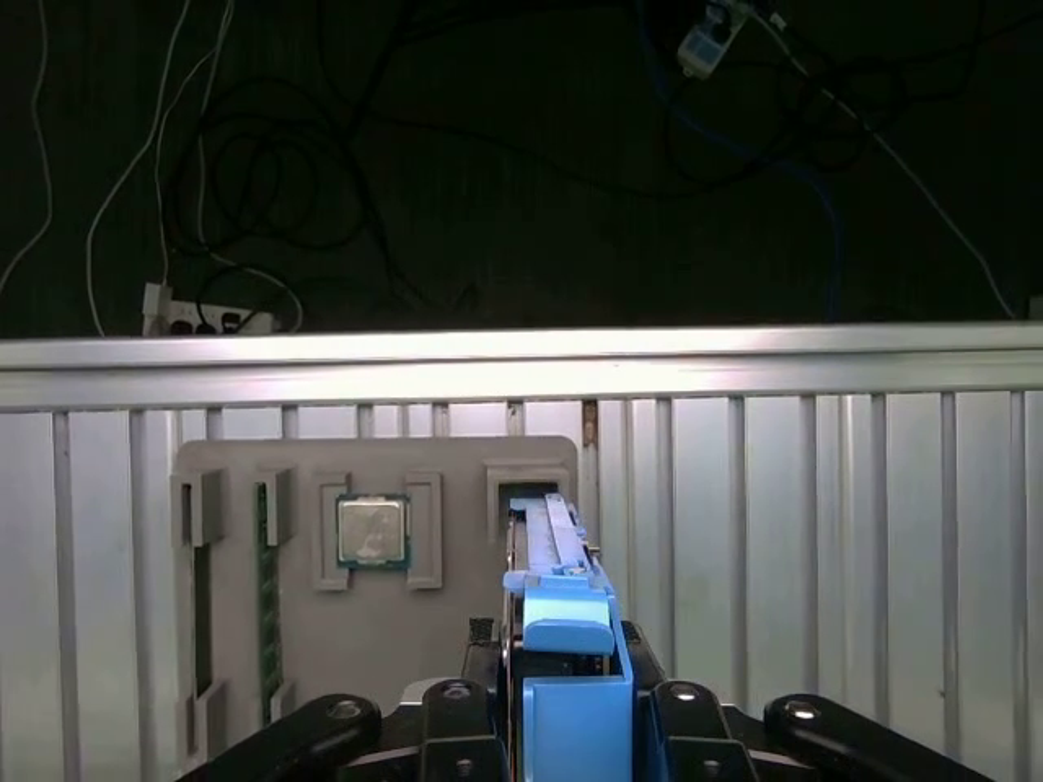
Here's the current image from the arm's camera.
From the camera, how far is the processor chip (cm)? 32.2 centimetres
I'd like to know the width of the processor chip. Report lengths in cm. 3.4 centimetres
